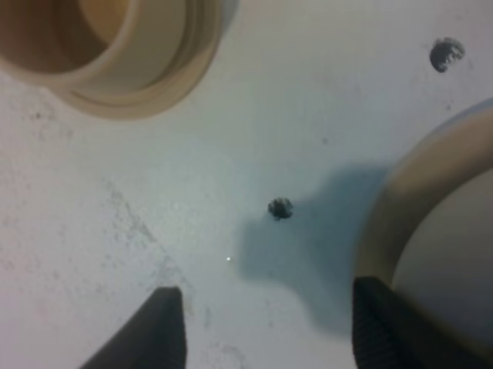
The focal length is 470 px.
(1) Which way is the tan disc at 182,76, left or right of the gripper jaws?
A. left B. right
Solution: A
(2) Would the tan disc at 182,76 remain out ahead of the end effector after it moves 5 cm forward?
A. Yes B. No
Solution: A
